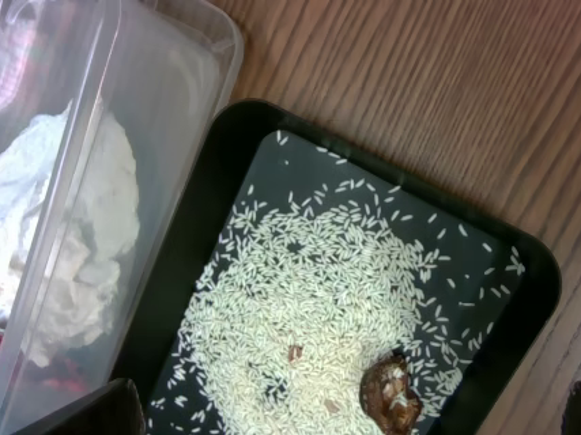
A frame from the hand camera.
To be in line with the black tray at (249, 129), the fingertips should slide 57 millimetres left.
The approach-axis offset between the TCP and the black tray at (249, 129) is 178 millimetres.
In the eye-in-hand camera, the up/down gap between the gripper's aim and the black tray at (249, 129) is 26 millimetres up.
